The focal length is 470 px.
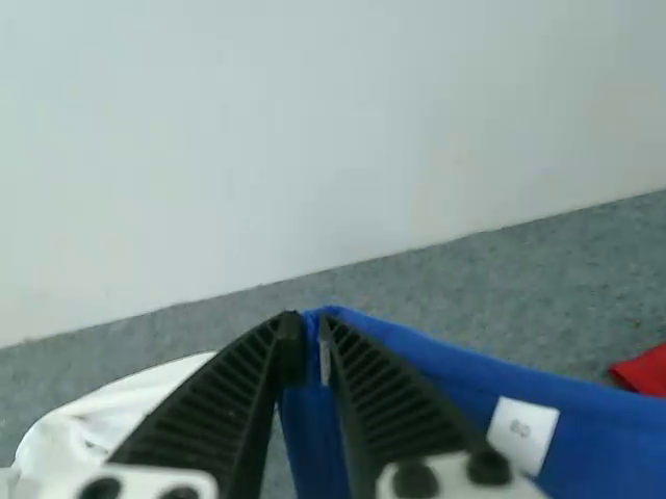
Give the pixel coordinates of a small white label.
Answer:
(520, 428)

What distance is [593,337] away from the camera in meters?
0.503

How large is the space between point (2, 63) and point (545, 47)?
1.815 feet

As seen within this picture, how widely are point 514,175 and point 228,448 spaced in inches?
24.45

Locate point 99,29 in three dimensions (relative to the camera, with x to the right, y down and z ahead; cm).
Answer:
(-20.8, -19.8, 42.1)

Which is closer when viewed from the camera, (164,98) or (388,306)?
(164,98)

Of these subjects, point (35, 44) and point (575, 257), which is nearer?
point (35, 44)

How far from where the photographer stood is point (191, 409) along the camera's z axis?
9.2 cm

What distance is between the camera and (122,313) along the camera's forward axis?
23.42 inches

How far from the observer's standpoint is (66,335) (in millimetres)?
582

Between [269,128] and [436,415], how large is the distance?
18.03 inches

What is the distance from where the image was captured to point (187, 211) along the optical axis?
1.775ft

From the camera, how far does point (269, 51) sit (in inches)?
18.34

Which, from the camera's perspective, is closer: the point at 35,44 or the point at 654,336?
the point at 35,44

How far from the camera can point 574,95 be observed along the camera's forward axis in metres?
0.583

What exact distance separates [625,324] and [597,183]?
0.248m

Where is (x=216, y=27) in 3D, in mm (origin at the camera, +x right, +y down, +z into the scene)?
(-108, -210, 444)

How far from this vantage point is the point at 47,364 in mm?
547
